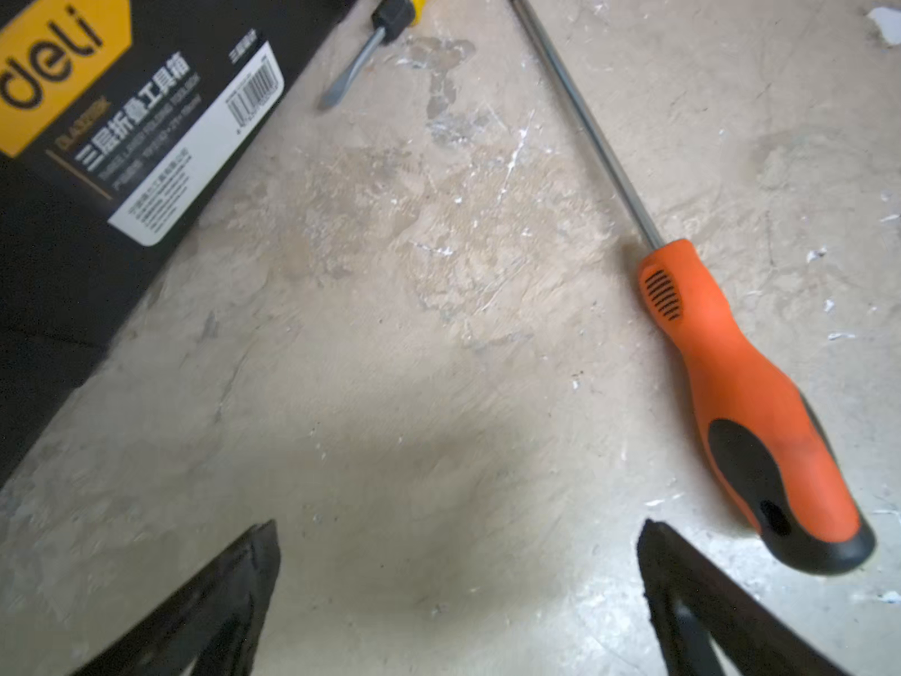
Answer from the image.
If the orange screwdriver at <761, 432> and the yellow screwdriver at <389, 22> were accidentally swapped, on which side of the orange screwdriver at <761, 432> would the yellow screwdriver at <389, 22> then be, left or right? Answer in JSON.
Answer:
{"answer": "right"}
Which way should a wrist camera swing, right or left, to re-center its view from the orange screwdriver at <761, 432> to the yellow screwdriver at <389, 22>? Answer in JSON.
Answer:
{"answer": "left"}
